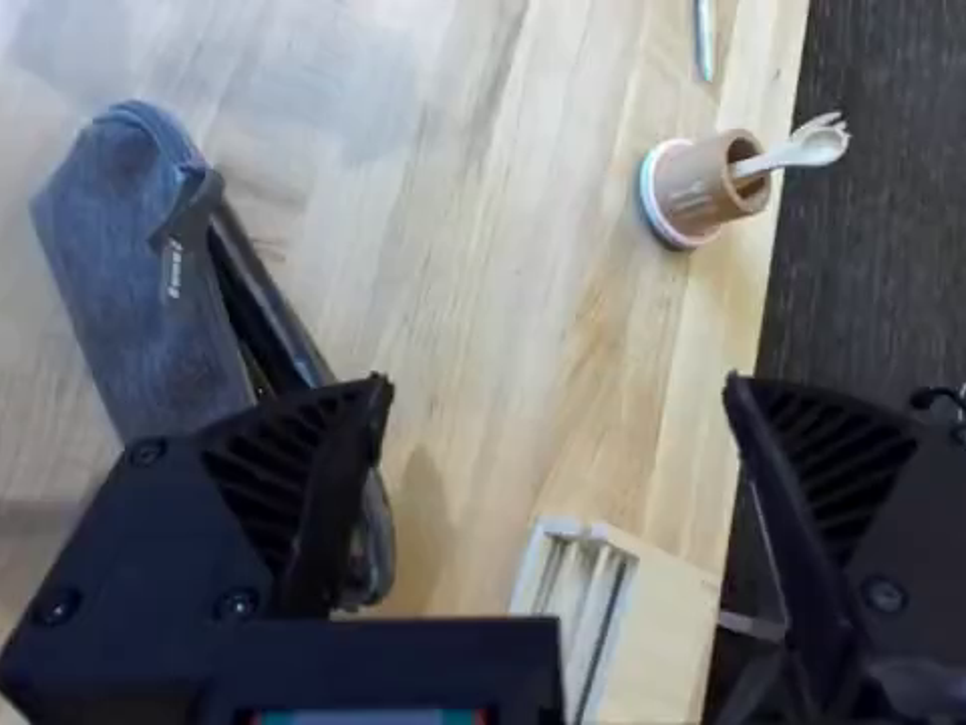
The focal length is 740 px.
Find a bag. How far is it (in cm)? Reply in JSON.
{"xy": [139, 282], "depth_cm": 27.5}
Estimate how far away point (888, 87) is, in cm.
220.8
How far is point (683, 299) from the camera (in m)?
0.544
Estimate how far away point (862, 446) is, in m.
0.146
